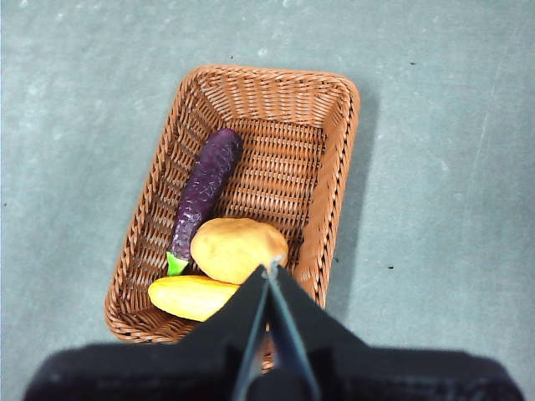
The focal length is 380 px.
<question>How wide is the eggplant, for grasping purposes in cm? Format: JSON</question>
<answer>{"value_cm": 3.6}</answer>
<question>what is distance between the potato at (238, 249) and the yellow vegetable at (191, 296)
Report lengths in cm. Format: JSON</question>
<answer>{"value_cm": 6.3}</answer>
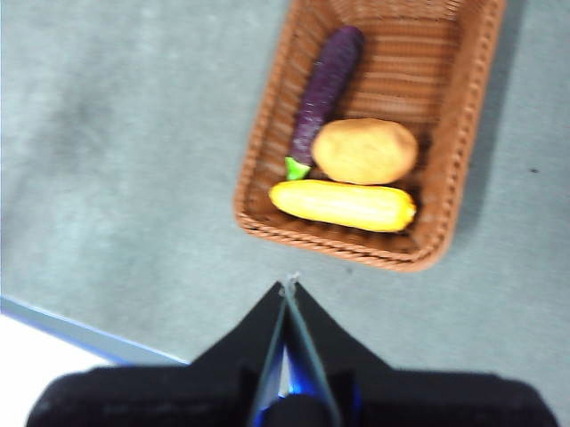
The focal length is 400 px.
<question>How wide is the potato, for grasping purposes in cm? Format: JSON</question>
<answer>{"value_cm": 5.6}</answer>
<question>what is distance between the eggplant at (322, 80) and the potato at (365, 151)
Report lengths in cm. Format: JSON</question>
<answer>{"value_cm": 9.6}</answer>
